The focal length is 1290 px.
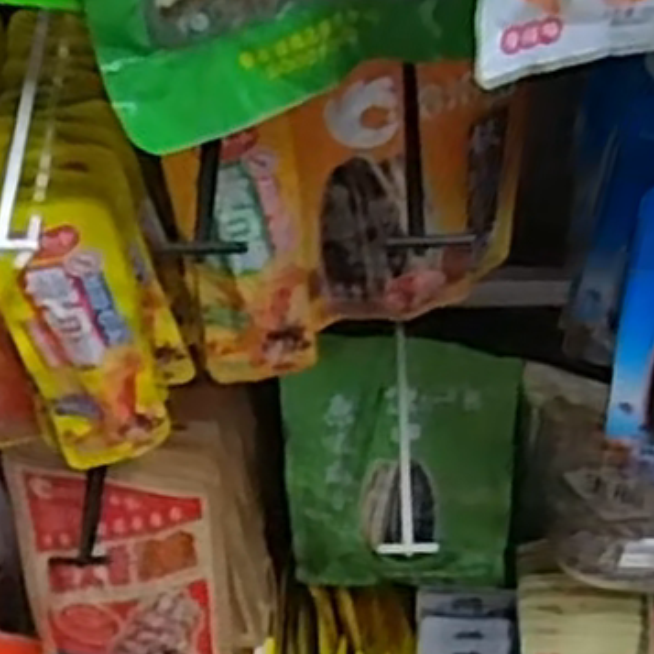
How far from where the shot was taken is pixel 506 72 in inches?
20.30

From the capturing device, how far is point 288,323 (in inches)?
31.95

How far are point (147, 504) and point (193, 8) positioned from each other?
1.524 ft

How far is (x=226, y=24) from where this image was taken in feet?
1.913

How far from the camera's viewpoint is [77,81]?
704mm

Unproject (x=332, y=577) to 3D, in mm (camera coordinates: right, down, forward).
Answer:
(5, 220, 1113)

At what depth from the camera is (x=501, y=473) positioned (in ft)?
3.427

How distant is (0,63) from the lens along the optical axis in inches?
28.44

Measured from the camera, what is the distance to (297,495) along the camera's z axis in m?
1.047

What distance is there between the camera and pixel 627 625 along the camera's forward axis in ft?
3.886

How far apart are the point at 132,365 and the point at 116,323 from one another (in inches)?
1.52

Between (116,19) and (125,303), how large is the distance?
0.189 meters

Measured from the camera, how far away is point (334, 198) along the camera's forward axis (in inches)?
30.31

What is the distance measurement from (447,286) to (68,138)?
0.290m

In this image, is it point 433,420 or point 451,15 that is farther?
point 433,420

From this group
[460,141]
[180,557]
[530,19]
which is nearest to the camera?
[530,19]

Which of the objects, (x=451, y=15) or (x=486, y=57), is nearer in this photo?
(x=486, y=57)

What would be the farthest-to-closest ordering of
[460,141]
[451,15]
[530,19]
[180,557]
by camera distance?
[180,557] > [460,141] > [451,15] > [530,19]

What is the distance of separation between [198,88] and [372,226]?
0.737 ft

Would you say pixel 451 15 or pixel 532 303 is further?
pixel 532 303

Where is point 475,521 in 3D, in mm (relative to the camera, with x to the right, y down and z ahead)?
(124, 162, 1064)

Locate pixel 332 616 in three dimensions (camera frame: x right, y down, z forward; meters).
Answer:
(0.005, 0.260, 1.136)

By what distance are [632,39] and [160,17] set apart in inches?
7.89
